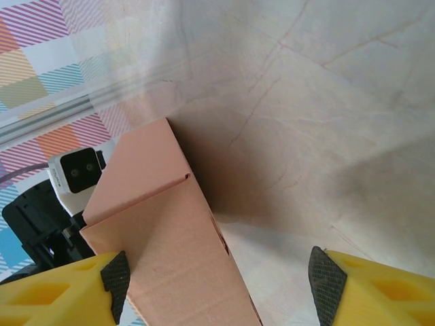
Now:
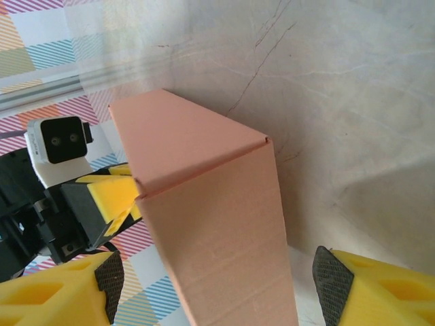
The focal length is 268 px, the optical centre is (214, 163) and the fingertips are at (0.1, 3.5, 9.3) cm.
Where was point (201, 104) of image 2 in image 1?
[205, 134]
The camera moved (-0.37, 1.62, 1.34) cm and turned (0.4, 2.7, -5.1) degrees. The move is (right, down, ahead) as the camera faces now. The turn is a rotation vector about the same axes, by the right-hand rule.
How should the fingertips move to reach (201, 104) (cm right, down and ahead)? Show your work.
Match in image 1: (205, 134)
Lens distortion: small
With the camera's turn undone = (205, 134) rotated by (-0.4, -2.7, 5.1) degrees = (195, 135)
Parallax in y = 135 - 104 = 31 px
Pixels from centre = 135 - 163 = -28 px
Depth = (focal length * move down - pixels from centre * move ahead) / parallax = (268 * 1.62 - (-28) * 1.34) / 31 = (434.16 - (-37.52)) / 31 = 471.68 / 31 = 15.2 cm
Right of the camera = (x - centre x) * depth / focal length = (201 - 214) * 15.2 / 268 = -0.7 cm
Down from the camera = (y - centre y) * depth / focal length = (104 - 163) * 15.2 / 268 = -3.3 cm
Offset = (right, down, depth) - fingertips = (-0.7, -3.3, 15.2) - (0.1, 3.5, 9.3) = (-0.8, -6.8, 5.9) cm
Between the fingers? no
